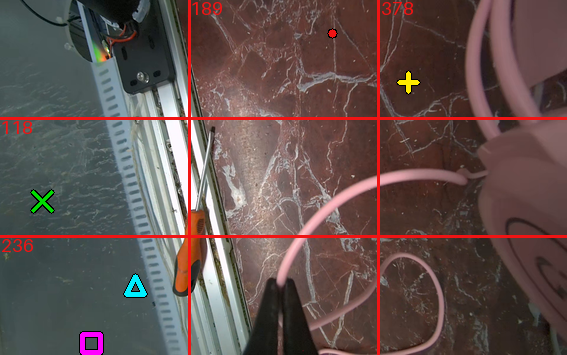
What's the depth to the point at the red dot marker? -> 21.0 centimeters
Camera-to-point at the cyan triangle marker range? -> 28.9 centimeters
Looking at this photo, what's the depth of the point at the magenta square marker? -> 31.6 centimeters
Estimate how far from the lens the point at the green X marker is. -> 30.6 centimeters
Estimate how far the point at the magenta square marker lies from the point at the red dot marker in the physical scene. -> 53.8 centimeters
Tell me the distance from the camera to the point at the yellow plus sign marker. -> 20.1 centimeters
